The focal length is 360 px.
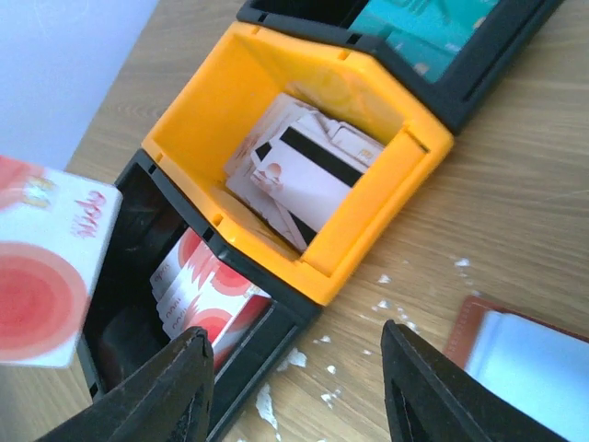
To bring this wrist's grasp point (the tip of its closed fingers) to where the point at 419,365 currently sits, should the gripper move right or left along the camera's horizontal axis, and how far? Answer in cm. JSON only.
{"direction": "right", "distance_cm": 2.4}

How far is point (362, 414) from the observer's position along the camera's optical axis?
7.86 inches

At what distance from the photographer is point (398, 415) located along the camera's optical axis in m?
0.087

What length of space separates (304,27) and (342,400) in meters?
0.225

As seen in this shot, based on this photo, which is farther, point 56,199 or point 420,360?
point 56,199

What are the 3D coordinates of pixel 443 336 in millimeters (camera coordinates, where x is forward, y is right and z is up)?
(193, 79, -61)

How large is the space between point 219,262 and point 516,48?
0.778 feet

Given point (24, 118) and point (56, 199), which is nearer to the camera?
point (56, 199)

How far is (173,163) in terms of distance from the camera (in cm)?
24.4

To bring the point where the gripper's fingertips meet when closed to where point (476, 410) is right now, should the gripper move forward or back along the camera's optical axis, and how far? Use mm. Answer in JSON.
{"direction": "back", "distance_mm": 40}

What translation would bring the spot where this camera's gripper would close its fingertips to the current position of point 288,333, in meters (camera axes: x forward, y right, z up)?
(0.110, -0.005, -0.031)

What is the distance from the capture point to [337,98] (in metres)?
0.239

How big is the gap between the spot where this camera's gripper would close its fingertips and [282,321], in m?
0.111

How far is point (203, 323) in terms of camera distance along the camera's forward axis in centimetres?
26.0

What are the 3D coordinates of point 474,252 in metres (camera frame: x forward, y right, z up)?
(0.199, 0.099, -0.017)

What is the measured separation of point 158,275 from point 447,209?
242 millimetres

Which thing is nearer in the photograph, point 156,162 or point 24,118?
point 156,162

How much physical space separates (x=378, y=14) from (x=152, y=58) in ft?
1.251

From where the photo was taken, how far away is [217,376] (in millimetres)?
203

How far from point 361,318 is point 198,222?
11.3 cm

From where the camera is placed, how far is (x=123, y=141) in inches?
18.40

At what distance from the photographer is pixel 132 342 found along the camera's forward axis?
0.264 m

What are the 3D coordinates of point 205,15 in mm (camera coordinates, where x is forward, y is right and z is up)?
(474, -120, 275)

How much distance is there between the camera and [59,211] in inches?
6.59

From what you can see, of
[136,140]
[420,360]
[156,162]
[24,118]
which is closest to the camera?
[420,360]

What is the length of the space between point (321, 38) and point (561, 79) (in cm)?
14.2

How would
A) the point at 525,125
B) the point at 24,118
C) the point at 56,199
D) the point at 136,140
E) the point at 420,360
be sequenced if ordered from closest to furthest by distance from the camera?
the point at 420,360 → the point at 56,199 → the point at 525,125 → the point at 136,140 → the point at 24,118
